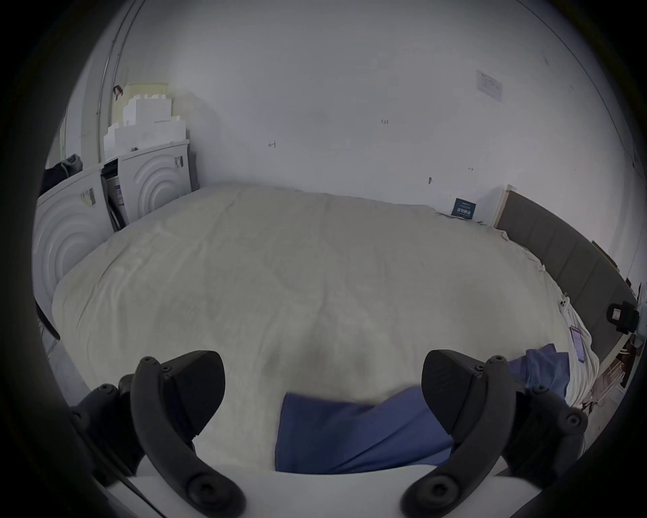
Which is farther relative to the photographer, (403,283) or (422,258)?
(422,258)

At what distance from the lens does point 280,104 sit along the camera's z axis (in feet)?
2.79

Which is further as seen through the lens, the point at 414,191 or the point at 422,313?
the point at 414,191

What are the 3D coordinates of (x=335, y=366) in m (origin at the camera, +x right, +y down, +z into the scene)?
(0.017, 0.160, 0.259)

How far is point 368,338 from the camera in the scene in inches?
11.97

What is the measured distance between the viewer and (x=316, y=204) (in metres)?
0.83

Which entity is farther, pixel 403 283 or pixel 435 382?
pixel 403 283

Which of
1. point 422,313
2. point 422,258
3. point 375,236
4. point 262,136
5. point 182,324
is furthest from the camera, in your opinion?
point 262,136

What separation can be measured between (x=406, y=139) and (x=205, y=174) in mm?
1358

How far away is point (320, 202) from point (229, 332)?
2.313 feet

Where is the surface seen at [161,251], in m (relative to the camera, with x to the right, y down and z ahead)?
(-0.481, -0.025, 0.433)

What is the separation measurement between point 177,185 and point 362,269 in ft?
4.04

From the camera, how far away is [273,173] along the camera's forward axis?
1093mm

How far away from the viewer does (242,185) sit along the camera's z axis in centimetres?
104.6

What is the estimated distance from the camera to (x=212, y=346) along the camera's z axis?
25.4 cm

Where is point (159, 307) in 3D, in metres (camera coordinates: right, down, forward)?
(-0.339, 0.098, 0.289)

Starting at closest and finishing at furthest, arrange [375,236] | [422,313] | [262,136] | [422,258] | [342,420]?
[342,420], [422,313], [422,258], [375,236], [262,136]

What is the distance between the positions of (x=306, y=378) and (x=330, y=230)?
46.3cm

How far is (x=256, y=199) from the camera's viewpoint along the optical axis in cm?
83.0

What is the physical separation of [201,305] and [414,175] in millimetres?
1182

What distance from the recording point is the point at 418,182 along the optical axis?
100.4 cm

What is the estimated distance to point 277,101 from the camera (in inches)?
33.07

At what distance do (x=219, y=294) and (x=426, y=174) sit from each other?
1182 mm
